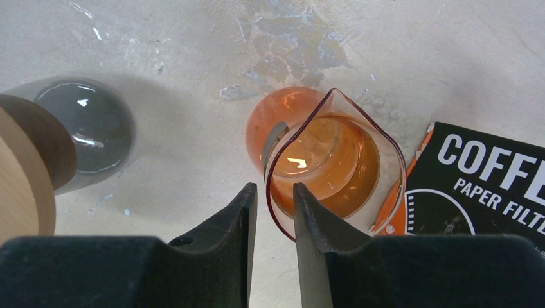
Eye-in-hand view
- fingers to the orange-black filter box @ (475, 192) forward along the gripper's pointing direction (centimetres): 3.2
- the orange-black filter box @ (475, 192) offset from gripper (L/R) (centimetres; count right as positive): 15.6
